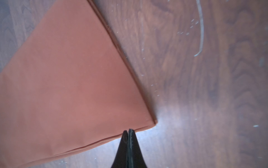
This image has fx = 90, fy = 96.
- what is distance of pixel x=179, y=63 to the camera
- Looks like 134 mm.
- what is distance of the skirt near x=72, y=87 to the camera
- Looks like 176 mm.
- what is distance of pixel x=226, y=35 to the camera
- Looks like 119 mm.
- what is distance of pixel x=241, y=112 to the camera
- Looks like 123 mm.
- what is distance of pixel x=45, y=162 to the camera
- Looks like 209 mm.
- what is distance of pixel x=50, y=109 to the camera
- Looks like 191 mm.
